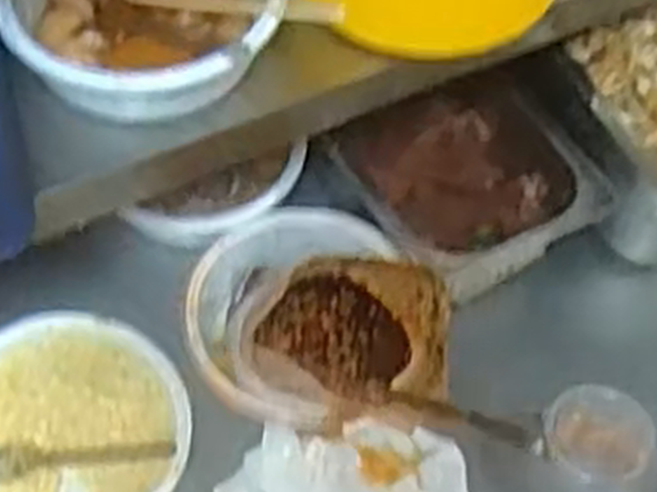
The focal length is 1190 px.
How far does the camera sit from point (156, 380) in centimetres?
80.5

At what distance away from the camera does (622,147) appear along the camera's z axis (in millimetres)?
865

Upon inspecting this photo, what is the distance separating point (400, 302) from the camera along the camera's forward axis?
0.843 metres

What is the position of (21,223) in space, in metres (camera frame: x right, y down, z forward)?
(-0.168, -0.013, 0.638)

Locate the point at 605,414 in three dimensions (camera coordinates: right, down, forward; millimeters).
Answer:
(184, 114, 836)

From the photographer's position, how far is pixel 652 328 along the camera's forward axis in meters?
0.941

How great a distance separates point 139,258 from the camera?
0.972m

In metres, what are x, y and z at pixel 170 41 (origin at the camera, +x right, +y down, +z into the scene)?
(-0.099, -0.128, 0.740)

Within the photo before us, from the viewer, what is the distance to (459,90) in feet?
3.165

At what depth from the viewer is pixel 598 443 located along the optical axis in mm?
836

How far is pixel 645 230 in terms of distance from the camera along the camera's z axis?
3.010 ft

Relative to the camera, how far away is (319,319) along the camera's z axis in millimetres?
833

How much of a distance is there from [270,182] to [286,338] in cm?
15.6

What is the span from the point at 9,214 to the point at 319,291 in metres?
0.273
